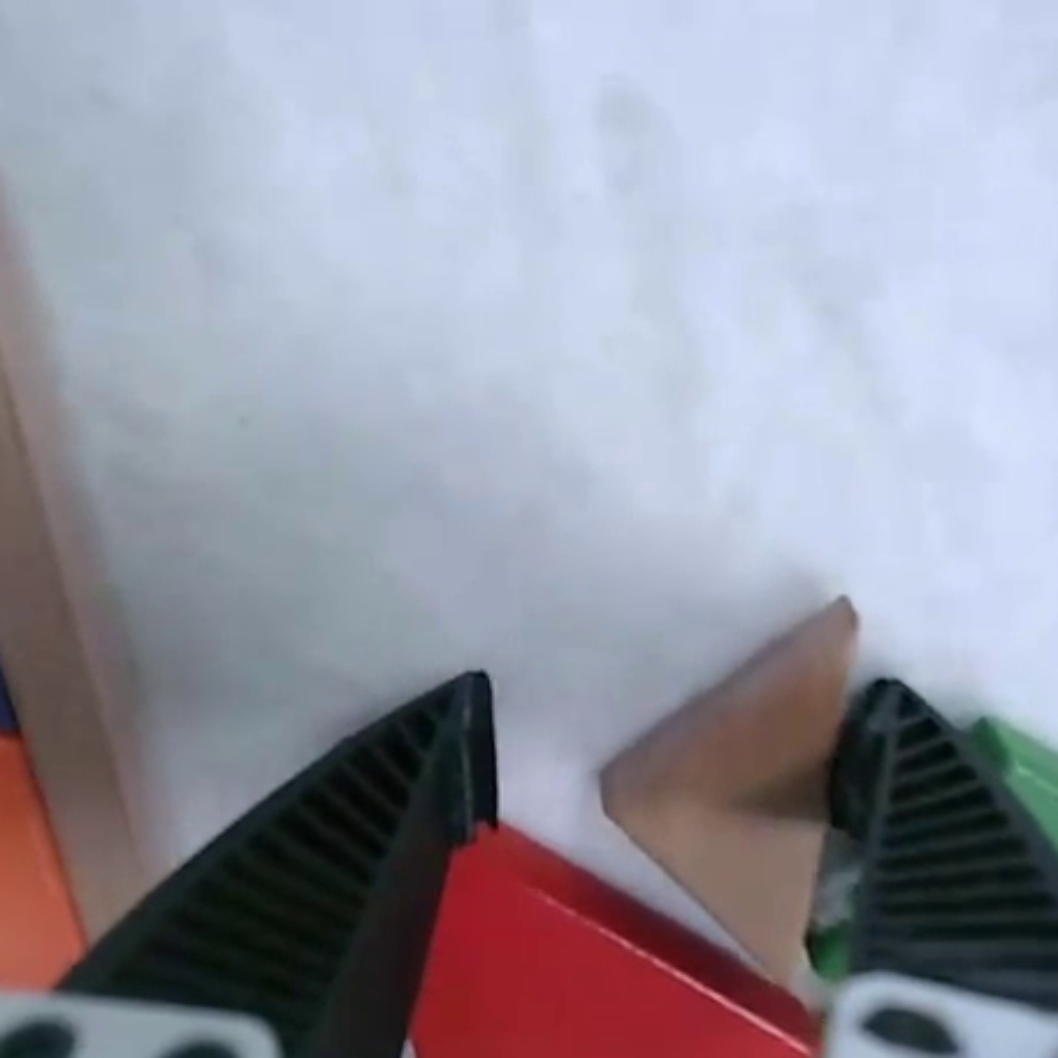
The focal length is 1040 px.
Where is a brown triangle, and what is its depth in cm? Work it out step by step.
Pixel: (715, 794)
Endpoints: (619, 756), (824, 792)
Size in pixels = √((824 - 619)² + (792 - 756)²) = 208 px
Physical size ≈ 2.3 cm
Depth = focal length × physical size / size in pixels = 1040 × 2.3 / 208 = 11.5 cm
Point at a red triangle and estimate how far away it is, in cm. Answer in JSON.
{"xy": [567, 998], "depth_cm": 13.1}
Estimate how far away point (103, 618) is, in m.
0.117
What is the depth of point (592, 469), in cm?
10.8
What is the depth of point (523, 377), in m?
0.104
